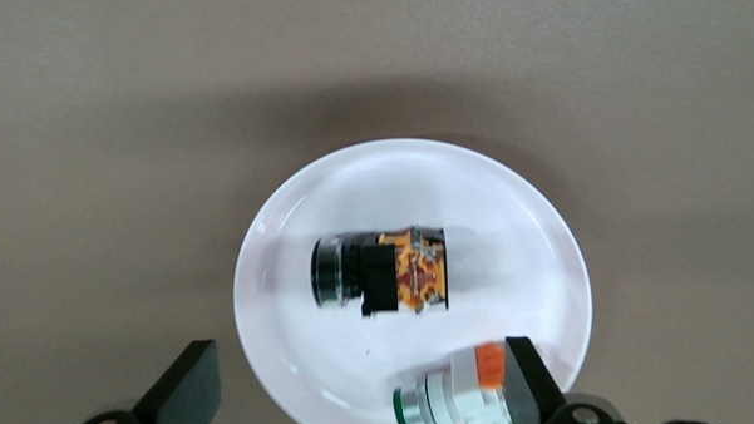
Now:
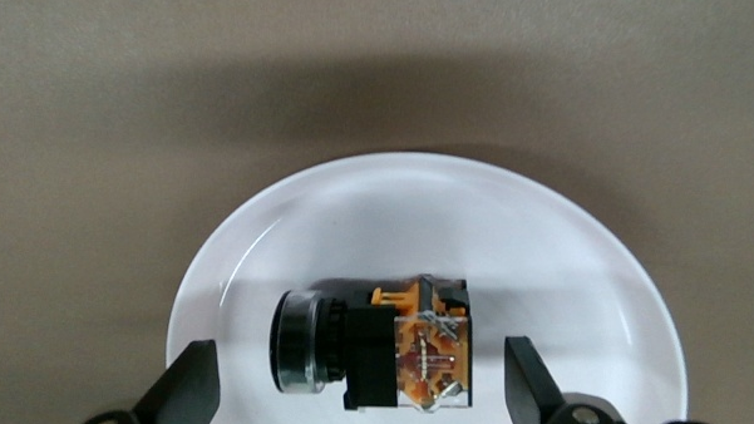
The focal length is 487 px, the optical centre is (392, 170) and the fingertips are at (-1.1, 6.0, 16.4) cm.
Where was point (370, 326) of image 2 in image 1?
[378, 257]
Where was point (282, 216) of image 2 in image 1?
[313, 188]
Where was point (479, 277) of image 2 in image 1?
[453, 226]
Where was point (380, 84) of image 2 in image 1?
[379, 95]
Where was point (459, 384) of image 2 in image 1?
[439, 294]
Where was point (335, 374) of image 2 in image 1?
[355, 291]
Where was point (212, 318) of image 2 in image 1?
[264, 264]
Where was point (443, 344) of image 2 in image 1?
[427, 266]
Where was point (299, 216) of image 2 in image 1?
[325, 187]
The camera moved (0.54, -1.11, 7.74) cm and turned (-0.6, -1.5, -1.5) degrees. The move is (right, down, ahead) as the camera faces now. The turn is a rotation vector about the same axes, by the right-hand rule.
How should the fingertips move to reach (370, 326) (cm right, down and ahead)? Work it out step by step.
Match in image 1: (378, 257)
Lens distortion: small
With the camera's turn undone = (378, 257) rotated by (0.6, 1.5, 1.5) degrees = (389, 251)
Shift in y = 251 − 326 = -75 px
Pixels from centre = 251 − 170 = 81 px
Depth = (focal length × move down − pixels from centre × move ahead) ÷ shift = (487 × (-1.11) − 81 × 7.74) ÷ (-75) = (-540.57 − 626.94) ÷ (-75) = -1167.51 ÷ (-75) = 15.6 cm
Right of the camera = (x − centre x) × depth ÷ focal length = (370 − 392) × 15.6 ÷ 487 = -0.7 cm
Down from the camera = (y − centre y) × depth ÷ focal length = (326 − 170) × 15.6 ÷ 487 = 5.0 cm
Offset = (right, down, depth) − fingertips = (-0.7, 5.0, 15.6) − (-1.1, 6.0, 16.4) = (0.4, -1.0, -0.8) cm
Would closing now pinch that exact spot? maybe
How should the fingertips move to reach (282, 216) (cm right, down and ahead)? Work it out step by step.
Match in image 1: (313, 188)
Lens distortion: small
With the camera's turn undone = (313, 188) rotated by (0.6, 1.5, 1.5) degrees = (326, 181)
Shift in x = 326 − 282 = 44 px
Pixels from centre = 326 − 392 = -66 px
Depth = (focal length × move right − pixels from centre × move ahead) ÷ shift = (487 × 0.54 − (-66) × 7.74) ÷ 44 = (262.98 − (-510.84)) ÷ 44 = 773.82 ÷ 44 = 17.6 cm
Right of the camera = (x − centre x) × depth ÷ focal length = (282 − 392) × 17.6 ÷ 487 = -4.0 cm
Down from the camera = (y − centre y) × depth ÷ focal length = (216 − 170) × 17.6 ÷ 487 = 1.7 cm
Offset = (right, down, depth) − fingertips = (-4.0, 1.7, 17.6) − (-1.1, 6.0, 16.4) = (-2.9, -4.3, 1.2) cm
Would closing now pinch that exact spot? no
